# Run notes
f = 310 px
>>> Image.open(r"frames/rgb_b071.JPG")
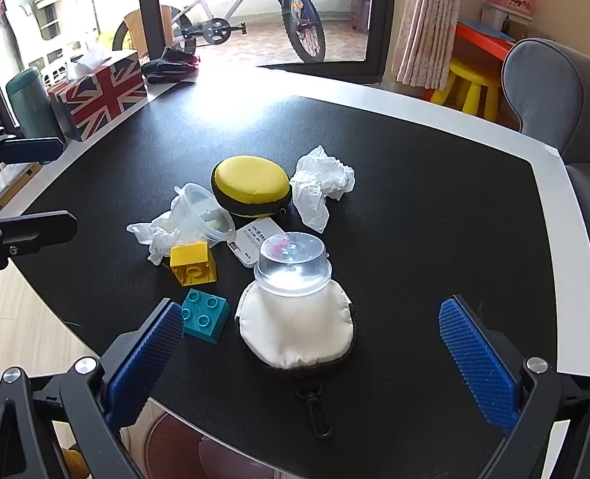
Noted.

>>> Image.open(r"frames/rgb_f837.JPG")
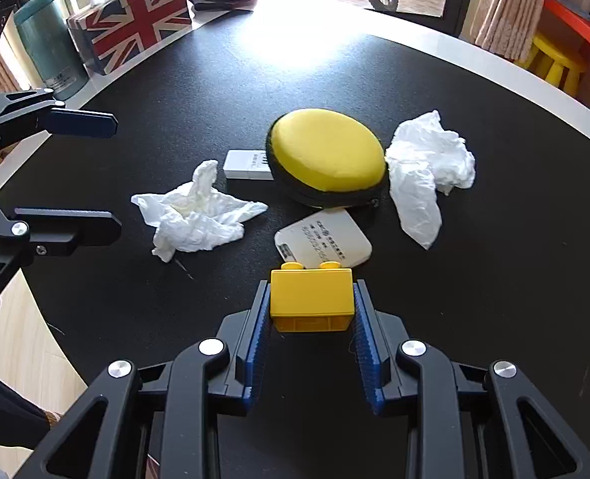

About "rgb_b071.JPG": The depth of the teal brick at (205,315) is 21 centimeters.
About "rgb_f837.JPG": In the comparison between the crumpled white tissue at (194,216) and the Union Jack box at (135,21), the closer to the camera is the crumpled white tissue.
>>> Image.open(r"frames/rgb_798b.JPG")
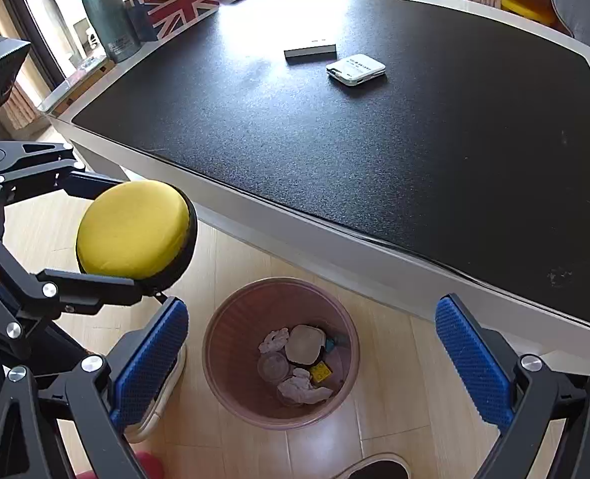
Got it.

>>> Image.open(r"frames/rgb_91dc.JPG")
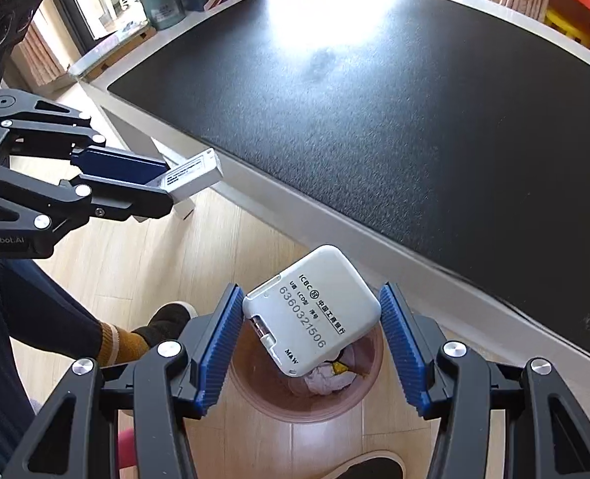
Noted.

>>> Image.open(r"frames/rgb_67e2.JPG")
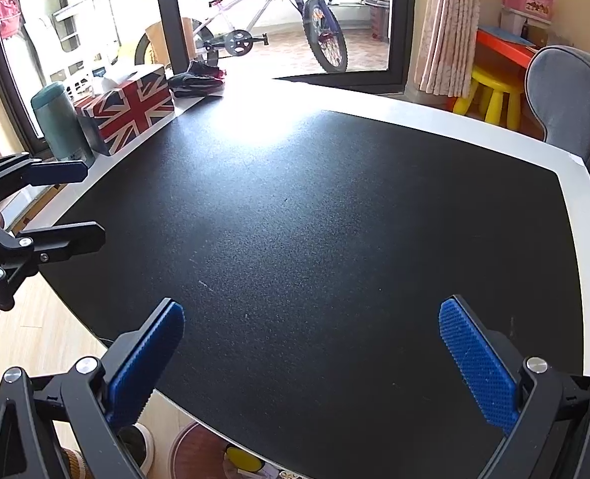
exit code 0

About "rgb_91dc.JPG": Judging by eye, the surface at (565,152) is 18 centimeters from the camera.
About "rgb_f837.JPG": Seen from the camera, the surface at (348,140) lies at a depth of 18 centimeters.
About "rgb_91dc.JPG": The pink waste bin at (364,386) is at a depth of 36 centimeters.
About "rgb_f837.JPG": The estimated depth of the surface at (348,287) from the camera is 11 centimeters.
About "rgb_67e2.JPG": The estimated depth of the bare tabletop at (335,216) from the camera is 31 centimeters.
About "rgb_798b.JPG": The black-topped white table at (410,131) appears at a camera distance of 21 centimeters.
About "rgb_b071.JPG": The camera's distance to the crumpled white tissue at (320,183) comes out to 28 centimeters.
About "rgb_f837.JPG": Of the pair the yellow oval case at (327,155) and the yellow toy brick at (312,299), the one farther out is the yellow oval case.
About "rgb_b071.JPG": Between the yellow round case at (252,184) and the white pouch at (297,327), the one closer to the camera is the white pouch.
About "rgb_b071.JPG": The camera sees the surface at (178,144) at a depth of 38 centimeters.
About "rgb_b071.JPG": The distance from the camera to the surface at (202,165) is 35 centimeters.
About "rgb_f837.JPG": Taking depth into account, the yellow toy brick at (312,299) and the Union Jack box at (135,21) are 43 centimeters apart.
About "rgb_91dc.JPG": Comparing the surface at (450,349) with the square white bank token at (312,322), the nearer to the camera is the surface at (450,349).
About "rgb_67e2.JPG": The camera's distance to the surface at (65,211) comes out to 36 centimeters.
